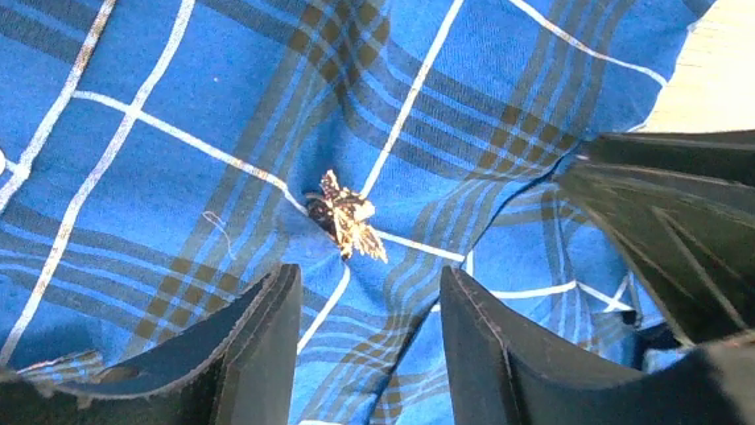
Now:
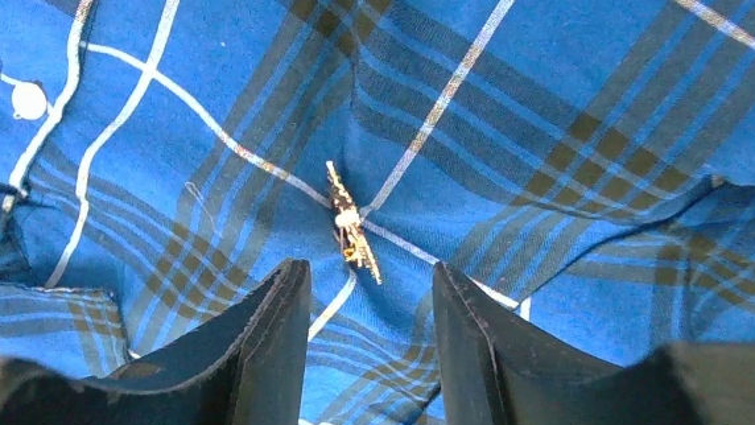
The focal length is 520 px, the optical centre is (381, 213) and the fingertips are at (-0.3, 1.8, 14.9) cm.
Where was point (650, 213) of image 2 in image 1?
[549, 168]
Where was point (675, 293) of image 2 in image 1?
[555, 224]
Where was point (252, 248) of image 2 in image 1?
[270, 261]
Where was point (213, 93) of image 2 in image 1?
[209, 125]
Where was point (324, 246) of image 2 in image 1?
[327, 244]
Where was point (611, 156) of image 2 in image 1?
[531, 132]
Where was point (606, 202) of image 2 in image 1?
[528, 165]
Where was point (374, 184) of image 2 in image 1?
[360, 183]
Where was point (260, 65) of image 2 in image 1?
[265, 94]
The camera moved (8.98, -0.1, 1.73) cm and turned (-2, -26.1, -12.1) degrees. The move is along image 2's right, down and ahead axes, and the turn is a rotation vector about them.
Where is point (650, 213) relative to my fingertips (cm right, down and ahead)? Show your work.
Same point in image 1: (549, 168)
Lens distortion: small
Without the rotation = (549, 168) rotated by (2, 26.1, 12.1) degrees = (894, 211)
Parallax in x = 894 - 650 = 244 px
Pixels from centre = 894 - 381 = 513 px
Depth = (focal length · move right - pixels from centre · move ahead) / parallax = (520 · 8.98 - 513 · 1.73) / 244 = (4669.6 - 887.49) / 244 = 3782.11 / 244 = 15.5 cm
Right of the camera = (x - centre x) · depth / focal length = (650 - 381) · 15.5 / 520 = 8.0 cm
Down from the camera = (y - centre y) · depth / focal length = (213 - 213) · 15.5 / 520 = 0.0 cm
Offset = (right, down, depth) - fingertips = (8.0, 0.0, 15.5) - (-0.3, 1.8, 14.9) = (8.3, -1.8, 0.6) cm
Between the fingers? no
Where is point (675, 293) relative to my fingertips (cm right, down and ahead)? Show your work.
Same point in image 1: (555, 224)
Lens distortion: small
Without the rotation = (555, 224) rotated by (2, 26.1, 12.1) degrees = (884, 285)
Parallax in x = 884 - 675 = 209 px
Pixels from centre = 884 - 381 = 503 px
Depth = (focal length · move right - pixels from centre · move ahead) / parallax = (520 · 8.98 - 503 · 1.73) / 209 = (4669.6 - 870.19) / 209 = 3799.41 / 209 = 18.2 cm
Right of the camera = (x - centre x) · depth / focal length = (675 - 381) · 18.2 / 520 = 10.3 cm
Down from the camera = (y - centre y) · depth / focal length = (293 - 213) · 18.2 / 520 = 2.8 cm
Offset = (right, down, depth) - fingertips = (10.3, 2.8, 18.2) - (-0.3, 1.8, 14.9) = (10.6, 1.0, 3.3) cm
Between the fingers? no
